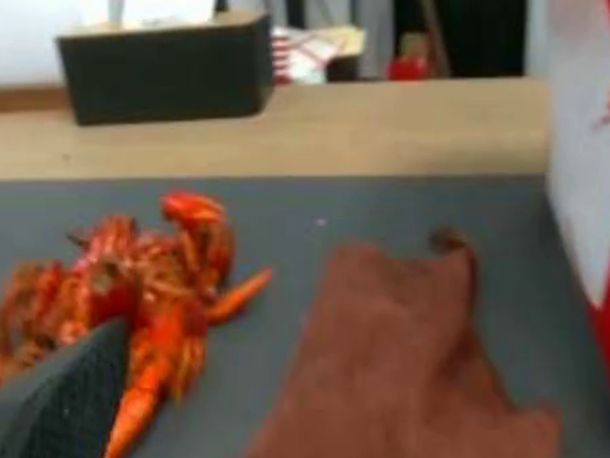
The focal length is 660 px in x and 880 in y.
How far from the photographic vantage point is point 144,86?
80.0 centimetres

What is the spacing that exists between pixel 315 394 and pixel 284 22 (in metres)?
1.281

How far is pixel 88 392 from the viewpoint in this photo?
4.05 inches

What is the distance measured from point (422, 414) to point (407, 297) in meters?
0.099

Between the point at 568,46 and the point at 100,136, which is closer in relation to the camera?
the point at 568,46

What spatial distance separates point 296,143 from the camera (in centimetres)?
71.1

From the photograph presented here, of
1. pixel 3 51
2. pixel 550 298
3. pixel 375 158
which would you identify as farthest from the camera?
pixel 3 51

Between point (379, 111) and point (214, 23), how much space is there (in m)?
0.201

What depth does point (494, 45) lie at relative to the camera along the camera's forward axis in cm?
290.7

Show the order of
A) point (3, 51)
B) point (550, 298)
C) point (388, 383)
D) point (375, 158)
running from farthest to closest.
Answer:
point (3, 51) → point (375, 158) → point (550, 298) → point (388, 383)

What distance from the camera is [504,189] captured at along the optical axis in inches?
22.51

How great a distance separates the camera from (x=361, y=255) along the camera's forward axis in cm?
44.8

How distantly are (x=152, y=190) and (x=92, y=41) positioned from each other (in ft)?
0.723

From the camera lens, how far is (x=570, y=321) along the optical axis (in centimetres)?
40.2

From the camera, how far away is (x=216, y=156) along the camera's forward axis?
2.305 feet

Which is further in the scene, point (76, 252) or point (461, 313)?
point (76, 252)

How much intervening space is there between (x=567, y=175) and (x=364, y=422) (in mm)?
176

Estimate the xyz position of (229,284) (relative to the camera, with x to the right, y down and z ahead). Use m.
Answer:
(-0.054, 0.031, 0.484)

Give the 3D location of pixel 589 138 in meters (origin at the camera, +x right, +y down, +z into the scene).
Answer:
(0.150, -0.036, 0.345)

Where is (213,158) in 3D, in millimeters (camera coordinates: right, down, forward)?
(-95, -54, 703)

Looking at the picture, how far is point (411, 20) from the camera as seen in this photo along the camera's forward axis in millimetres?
2965

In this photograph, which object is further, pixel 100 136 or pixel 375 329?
pixel 100 136

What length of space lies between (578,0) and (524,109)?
0.401 m
